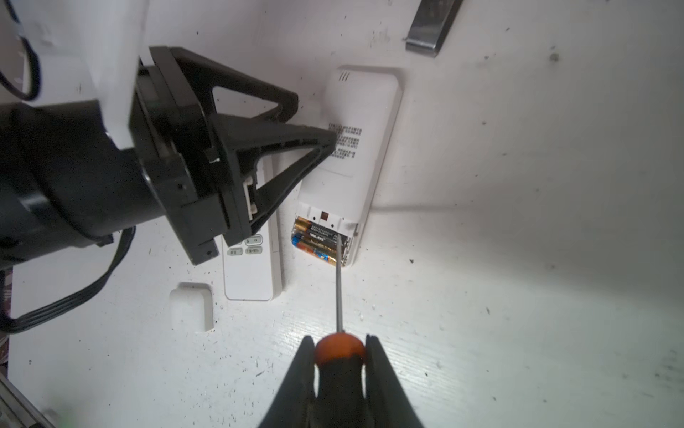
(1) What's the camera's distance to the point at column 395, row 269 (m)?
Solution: Roughly 0.165 m from the viewpoint.
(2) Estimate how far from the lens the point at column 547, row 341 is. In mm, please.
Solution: Depth: 131 mm.
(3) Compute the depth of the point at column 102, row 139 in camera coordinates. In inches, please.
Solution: 3.9 in from the camera.
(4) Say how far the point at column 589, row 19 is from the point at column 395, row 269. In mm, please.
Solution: Just about 166 mm.
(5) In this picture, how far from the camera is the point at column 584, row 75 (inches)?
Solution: Approximately 5.0 in.
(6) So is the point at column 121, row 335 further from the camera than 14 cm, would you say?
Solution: yes
